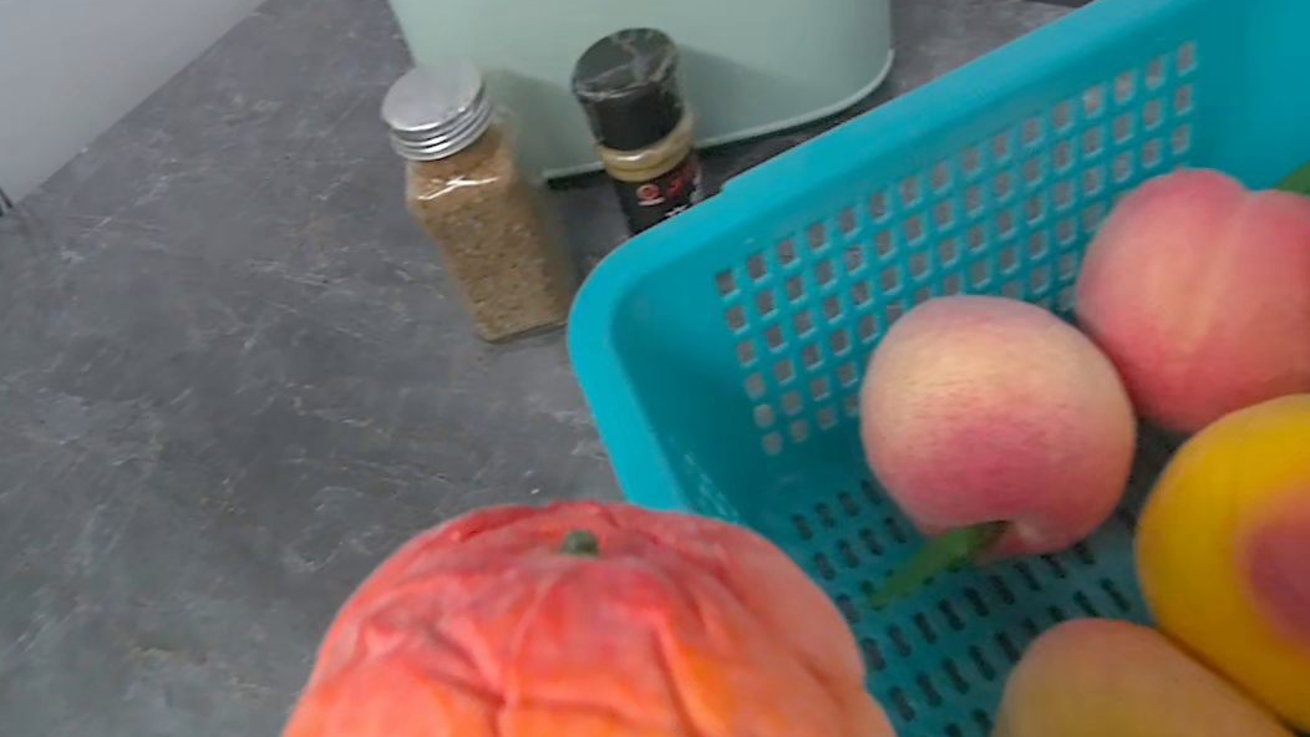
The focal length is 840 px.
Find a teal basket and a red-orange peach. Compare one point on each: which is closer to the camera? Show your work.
Teal basket: at (1234, 67), depth: about 26.7 cm
Red-orange peach: at (994, 405), depth: about 22.4 cm
Compare the depths: 22.4 < 26.7
Answer: red-orange peach
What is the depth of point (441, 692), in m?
0.067
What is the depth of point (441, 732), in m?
0.065
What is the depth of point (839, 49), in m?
0.374
